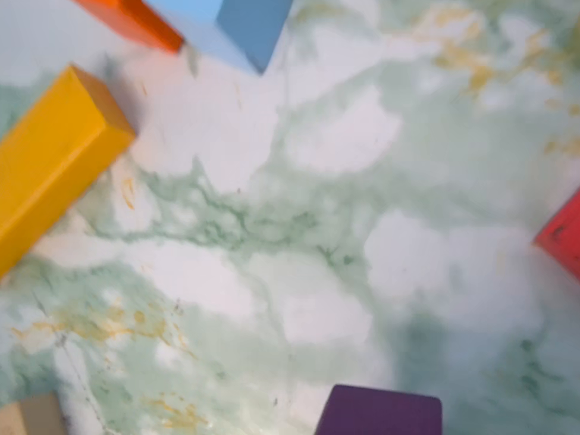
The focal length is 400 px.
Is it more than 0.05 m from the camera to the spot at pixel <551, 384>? Yep
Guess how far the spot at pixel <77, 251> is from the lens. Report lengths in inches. 6.8 in
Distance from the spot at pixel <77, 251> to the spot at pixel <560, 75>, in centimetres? 18.4 cm
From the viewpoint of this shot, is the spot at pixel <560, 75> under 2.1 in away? Nope
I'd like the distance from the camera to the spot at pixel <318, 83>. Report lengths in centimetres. 14.6 cm
